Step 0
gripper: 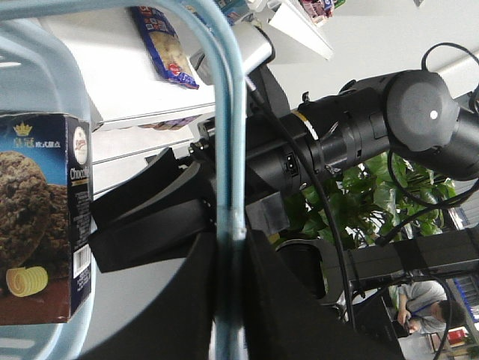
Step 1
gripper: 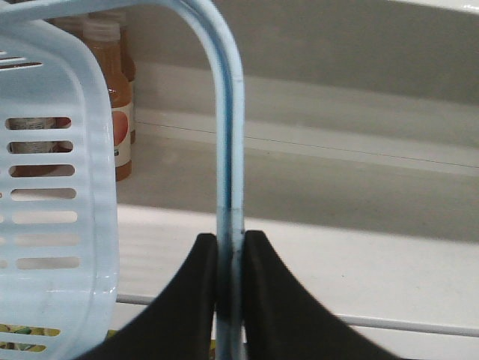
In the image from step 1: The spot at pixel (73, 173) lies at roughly 25 centimetres from the camera.
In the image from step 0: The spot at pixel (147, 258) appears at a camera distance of 20 centimetres.
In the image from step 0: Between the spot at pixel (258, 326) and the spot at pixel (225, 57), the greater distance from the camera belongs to the spot at pixel (225, 57).
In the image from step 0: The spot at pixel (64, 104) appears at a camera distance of 24 centimetres.
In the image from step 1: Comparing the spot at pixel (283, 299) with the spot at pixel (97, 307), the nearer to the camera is the spot at pixel (283, 299).
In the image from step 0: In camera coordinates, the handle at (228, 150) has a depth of 11 centimetres.
